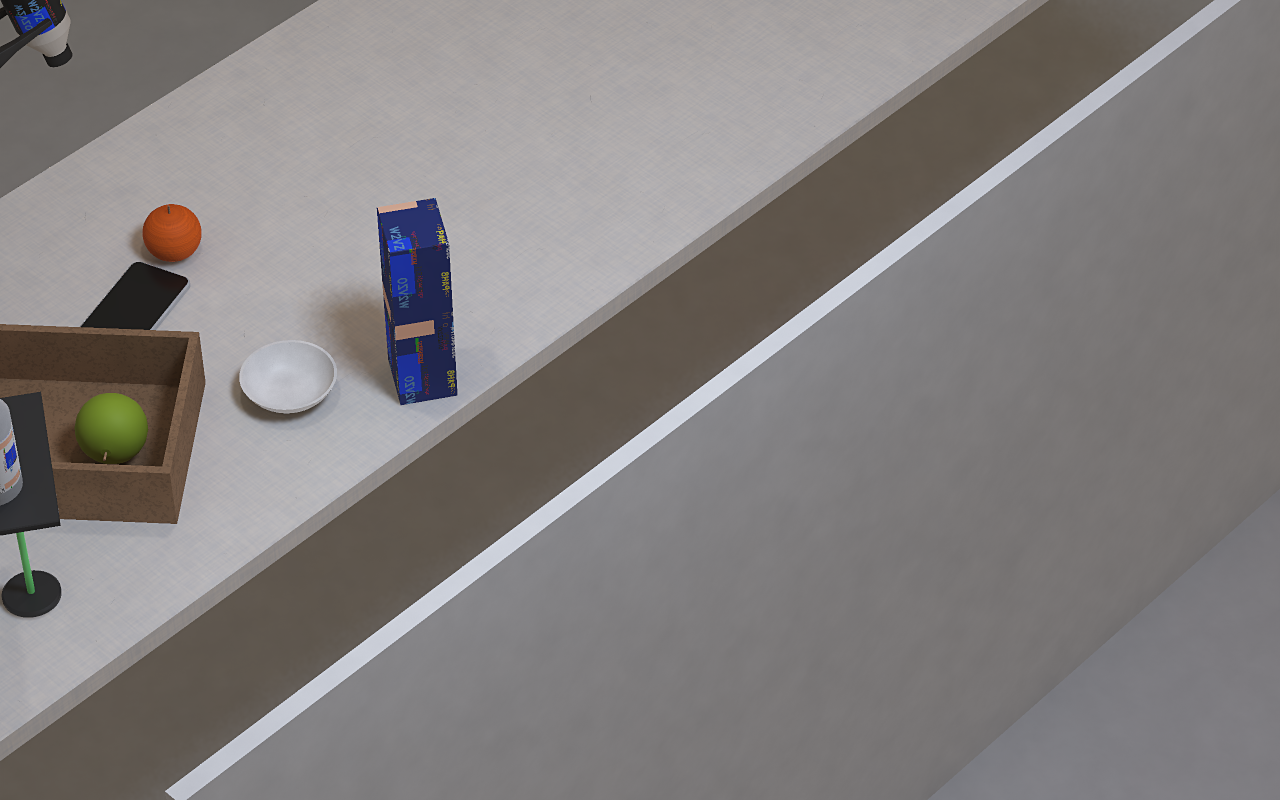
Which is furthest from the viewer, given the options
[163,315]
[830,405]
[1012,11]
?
[1012,11]

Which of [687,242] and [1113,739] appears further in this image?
[1113,739]

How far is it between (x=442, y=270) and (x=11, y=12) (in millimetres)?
616

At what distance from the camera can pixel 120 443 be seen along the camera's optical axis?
3.520 meters

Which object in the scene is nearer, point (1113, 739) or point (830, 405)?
point (830, 405)

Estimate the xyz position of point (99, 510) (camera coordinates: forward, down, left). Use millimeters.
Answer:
(3503, 111, 545)

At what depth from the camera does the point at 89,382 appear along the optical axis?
3646mm

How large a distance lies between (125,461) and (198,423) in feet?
0.319

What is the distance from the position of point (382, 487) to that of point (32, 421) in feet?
4.052

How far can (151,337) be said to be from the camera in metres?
3.593

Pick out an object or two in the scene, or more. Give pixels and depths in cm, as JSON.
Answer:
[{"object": "bowl", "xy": [288, 376], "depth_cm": 365.1}, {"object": "box", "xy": [417, 300], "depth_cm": 352.4}]

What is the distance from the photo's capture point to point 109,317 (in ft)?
12.160

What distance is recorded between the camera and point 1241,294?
4.108 metres

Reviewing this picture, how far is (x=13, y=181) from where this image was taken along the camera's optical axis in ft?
16.273

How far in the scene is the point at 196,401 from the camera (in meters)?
3.598

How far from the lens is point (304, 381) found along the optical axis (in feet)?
11.960

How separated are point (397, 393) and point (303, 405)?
106 millimetres

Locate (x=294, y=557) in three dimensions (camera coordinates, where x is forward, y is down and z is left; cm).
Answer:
(446.2, 20.2, 44.4)
